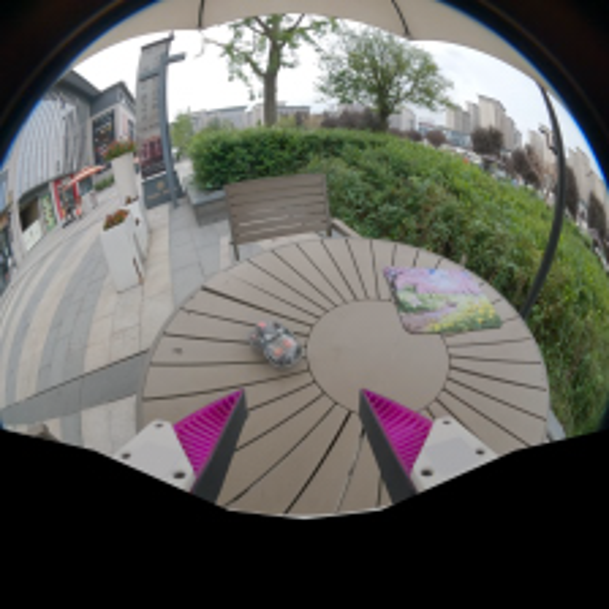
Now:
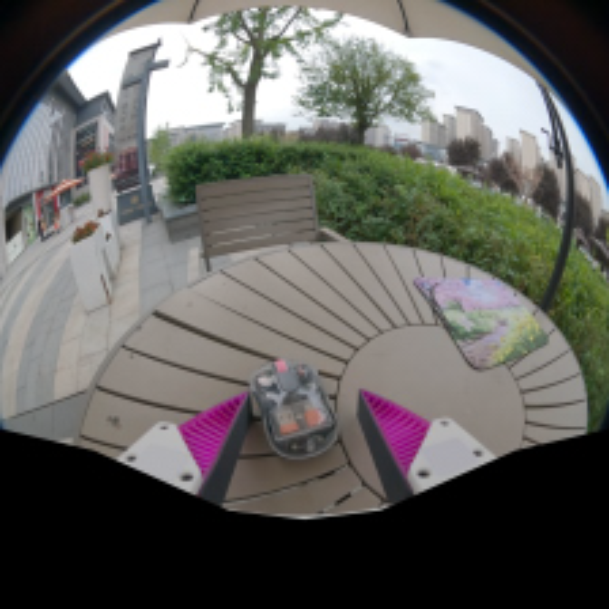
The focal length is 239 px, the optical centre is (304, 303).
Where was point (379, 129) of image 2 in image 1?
[403, 114]
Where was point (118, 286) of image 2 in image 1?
[148, 268]
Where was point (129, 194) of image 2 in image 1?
[154, 180]
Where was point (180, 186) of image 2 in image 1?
[206, 173]
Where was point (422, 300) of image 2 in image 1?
[384, 283]
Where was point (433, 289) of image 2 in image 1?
[396, 276]
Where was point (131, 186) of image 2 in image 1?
[156, 172]
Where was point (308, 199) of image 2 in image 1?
[322, 196]
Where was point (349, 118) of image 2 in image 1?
[371, 104]
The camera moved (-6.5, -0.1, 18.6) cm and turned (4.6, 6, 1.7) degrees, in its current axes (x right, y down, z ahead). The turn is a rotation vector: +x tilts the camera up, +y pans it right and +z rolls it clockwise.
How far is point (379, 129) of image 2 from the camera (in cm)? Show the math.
In image 1: (403, 114)
Lens distortion: too large to triangulate
Estimated depth ≈ 467.5 cm
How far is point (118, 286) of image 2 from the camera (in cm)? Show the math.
In image 1: (148, 268)
Lens distortion: too large to triangulate
Estimated depth ≈ 183.3 cm
